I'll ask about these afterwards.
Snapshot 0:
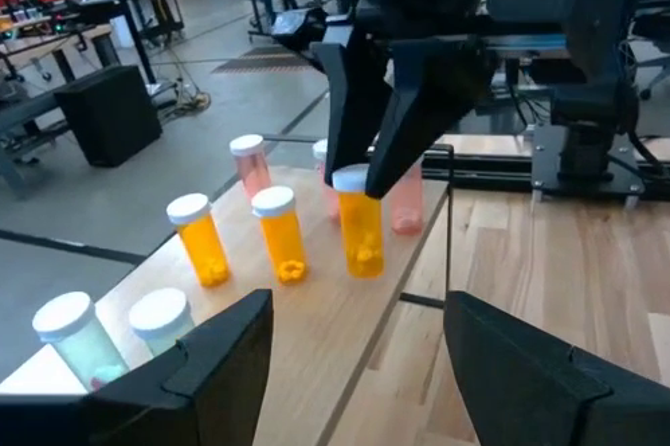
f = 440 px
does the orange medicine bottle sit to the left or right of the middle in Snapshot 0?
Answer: left
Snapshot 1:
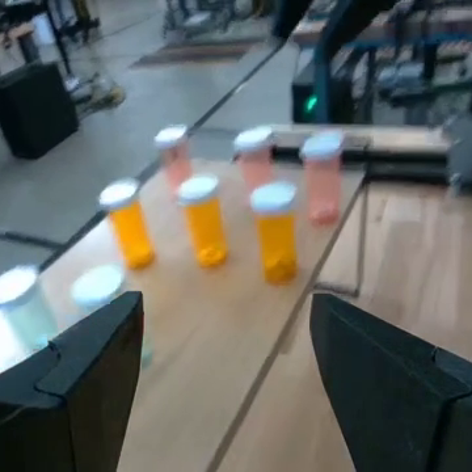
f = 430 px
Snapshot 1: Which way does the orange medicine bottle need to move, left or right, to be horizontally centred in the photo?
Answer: right
